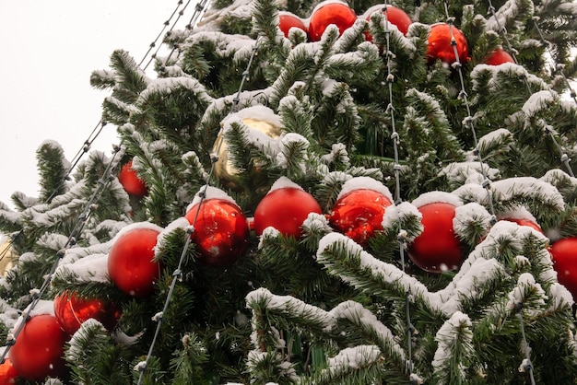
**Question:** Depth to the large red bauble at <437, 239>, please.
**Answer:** 2.60 m

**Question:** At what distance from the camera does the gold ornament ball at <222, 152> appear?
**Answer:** 2.88 m

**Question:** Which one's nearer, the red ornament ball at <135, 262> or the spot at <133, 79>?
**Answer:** the red ornament ball at <135, 262>

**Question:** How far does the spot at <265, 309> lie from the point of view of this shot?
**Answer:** 2.31 m

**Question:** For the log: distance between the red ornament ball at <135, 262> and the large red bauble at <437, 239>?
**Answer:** 0.84 m

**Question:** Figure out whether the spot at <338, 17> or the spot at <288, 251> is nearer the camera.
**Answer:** the spot at <288, 251>

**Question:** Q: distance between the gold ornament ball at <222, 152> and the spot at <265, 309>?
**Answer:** 0.71 m

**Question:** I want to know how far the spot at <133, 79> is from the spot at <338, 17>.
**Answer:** 0.87 m

